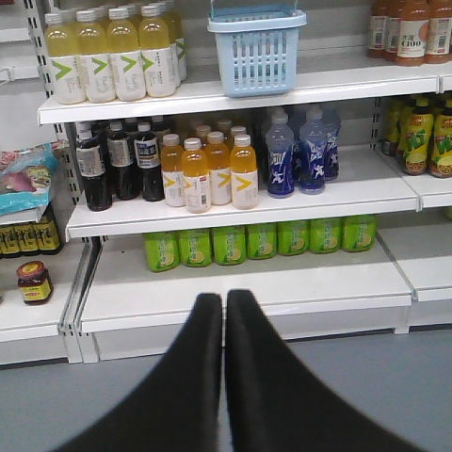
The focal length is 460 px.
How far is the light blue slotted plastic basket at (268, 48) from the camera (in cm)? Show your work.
Actual size ≈ 16.3 cm
Edge pixels: (217, 48), (297, 48)
Apparent size = 297 − 217 = 80 px
Distance from the camera = focal length × actual size ÷ apparent size = 460 × 16.3 ÷ 80 = 93.7 cm
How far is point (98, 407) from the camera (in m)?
1.176
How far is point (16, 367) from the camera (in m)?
1.304
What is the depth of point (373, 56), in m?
1.248
